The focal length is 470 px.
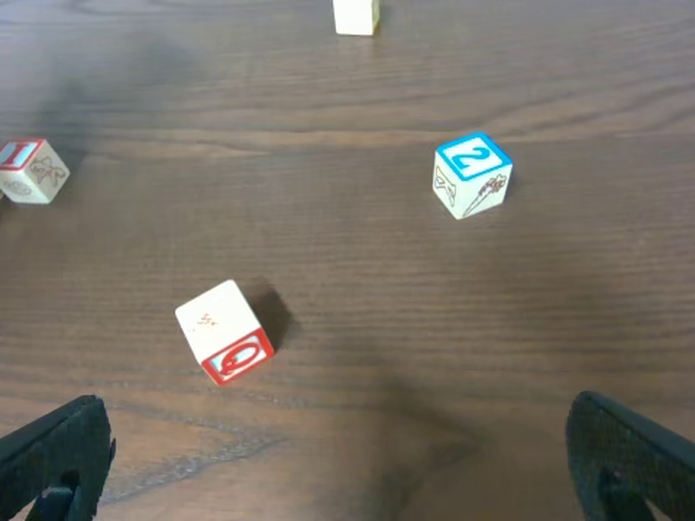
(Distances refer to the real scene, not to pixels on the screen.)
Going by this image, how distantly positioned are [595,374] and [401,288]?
9.3 cm

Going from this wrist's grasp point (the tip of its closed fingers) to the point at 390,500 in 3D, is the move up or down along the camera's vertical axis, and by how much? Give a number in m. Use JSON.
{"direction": "down", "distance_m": 0.059}

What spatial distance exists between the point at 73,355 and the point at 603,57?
38.8 cm

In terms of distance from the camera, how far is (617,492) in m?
0.079

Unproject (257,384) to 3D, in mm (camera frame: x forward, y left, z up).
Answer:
(216, 42, -57)

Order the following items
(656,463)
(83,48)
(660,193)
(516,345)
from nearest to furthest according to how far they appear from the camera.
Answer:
(656,463) < (516,345) < (660,193) < (83,48)

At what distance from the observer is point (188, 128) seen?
0.329 metres

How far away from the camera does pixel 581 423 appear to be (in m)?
0.089

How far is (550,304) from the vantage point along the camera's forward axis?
227 millimetres

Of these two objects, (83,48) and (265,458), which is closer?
(265,458)

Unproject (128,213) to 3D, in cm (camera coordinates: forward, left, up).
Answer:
(28.6, 13.6, 2.9)

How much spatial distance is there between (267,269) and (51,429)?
17.6 cm

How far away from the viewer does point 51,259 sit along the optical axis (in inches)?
10.61

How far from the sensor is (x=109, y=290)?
25.4 cm

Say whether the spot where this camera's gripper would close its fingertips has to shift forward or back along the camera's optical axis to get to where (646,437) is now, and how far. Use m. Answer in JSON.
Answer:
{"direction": "back", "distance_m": 0.023}

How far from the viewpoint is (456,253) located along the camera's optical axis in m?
0.248

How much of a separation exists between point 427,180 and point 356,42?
162 millimetres

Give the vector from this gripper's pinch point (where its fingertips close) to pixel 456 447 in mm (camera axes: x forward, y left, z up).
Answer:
(98, -48, -42)

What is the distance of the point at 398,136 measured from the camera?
0.305 metres

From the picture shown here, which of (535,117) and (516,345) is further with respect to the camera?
(535,117)

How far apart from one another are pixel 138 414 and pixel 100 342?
0.157 ft

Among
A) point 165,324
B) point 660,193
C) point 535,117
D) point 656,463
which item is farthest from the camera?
point 535,117

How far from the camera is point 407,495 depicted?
0.606ft

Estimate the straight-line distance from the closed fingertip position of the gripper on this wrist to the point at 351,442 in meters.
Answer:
0.111

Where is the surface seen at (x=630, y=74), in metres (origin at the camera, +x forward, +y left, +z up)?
(0.322, -0.191, 0.126)

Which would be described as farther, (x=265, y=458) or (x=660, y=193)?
(x=660, y=193)

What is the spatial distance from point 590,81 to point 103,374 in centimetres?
34.8
